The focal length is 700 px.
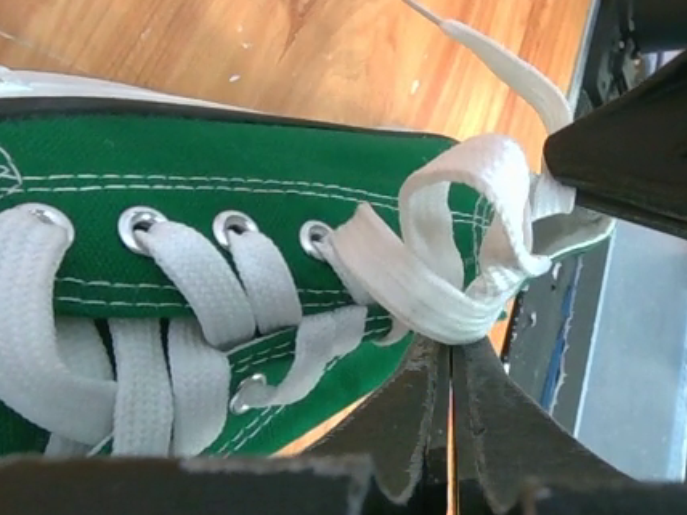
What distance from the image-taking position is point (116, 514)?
3.5 cm

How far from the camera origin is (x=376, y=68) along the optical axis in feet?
0.832

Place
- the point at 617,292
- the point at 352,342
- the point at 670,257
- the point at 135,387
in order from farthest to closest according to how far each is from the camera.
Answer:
1. the point at 670,257
2. the point at 617,292
3. the point at 352,342
4. the point at 135,387

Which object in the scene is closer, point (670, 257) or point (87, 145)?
point (87, 145)

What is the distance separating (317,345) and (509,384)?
5.4 centimetres

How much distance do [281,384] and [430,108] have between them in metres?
0.171

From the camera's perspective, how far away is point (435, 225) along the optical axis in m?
0.113

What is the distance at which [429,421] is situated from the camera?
89mm

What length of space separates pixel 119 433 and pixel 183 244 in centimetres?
3.6

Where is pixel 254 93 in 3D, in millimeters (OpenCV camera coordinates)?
(-25, -47, 206)

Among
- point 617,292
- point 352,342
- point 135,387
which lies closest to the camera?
point 135,387

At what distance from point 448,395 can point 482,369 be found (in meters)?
0.011

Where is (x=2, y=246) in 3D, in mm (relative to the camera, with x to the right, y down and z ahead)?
(-55, -2, 124)

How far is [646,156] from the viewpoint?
16.0cm

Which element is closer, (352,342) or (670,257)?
(352,342)

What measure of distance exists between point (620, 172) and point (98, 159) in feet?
0.381

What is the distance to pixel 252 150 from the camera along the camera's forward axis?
0.157m

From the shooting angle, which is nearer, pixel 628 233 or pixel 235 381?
pixel 235 381

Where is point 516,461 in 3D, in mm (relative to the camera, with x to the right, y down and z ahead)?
(19, 23, 75)

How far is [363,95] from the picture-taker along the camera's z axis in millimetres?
248

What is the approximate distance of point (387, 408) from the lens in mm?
95

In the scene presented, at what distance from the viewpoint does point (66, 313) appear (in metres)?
0.131

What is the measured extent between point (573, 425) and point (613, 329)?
10.9 centimetres
